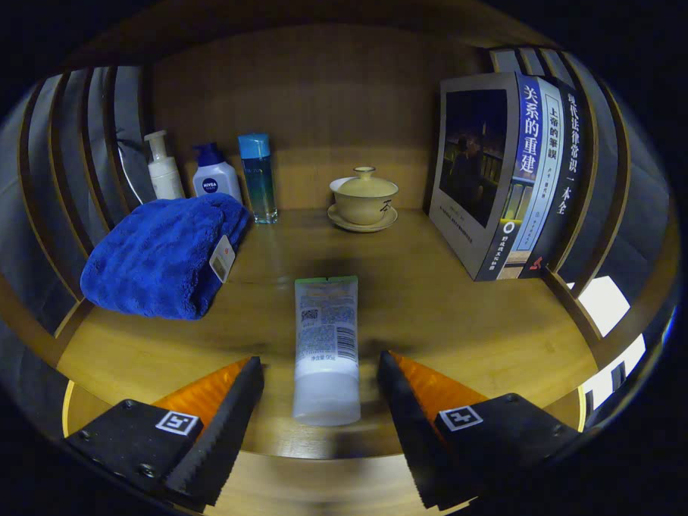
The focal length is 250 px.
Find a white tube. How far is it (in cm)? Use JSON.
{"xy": [326, 348], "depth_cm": 14.1}
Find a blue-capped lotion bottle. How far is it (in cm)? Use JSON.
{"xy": [216, 174], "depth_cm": 30.7}
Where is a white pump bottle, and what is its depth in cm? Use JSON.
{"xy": [162, 167], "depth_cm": 30.2}
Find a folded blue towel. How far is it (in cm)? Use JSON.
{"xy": [162, 257], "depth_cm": 20.0}
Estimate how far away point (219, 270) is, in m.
0.238
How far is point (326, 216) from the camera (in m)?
0.356
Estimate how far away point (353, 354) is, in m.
0.142
